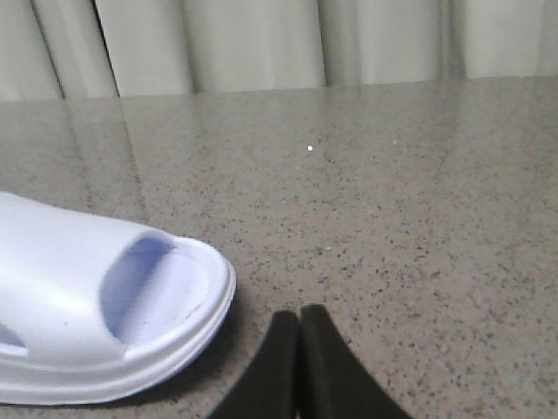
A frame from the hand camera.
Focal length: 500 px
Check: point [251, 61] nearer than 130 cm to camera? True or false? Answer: True
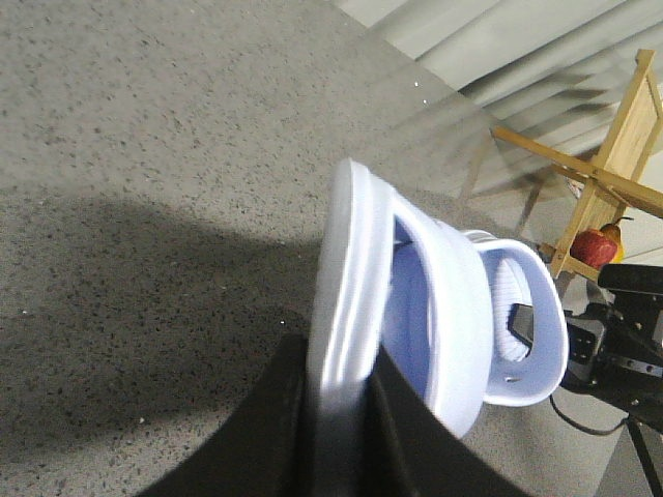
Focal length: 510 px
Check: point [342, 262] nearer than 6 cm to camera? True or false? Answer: False
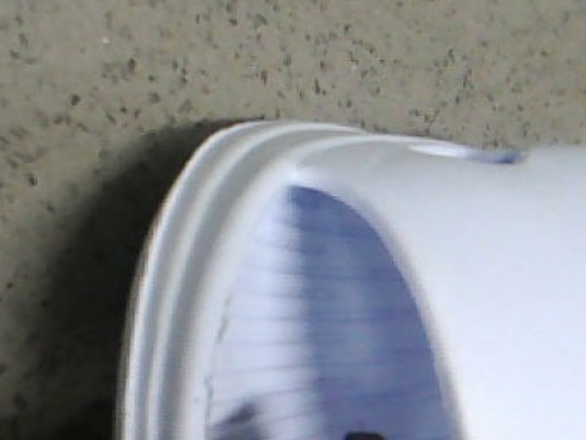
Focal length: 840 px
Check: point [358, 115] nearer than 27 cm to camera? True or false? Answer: True
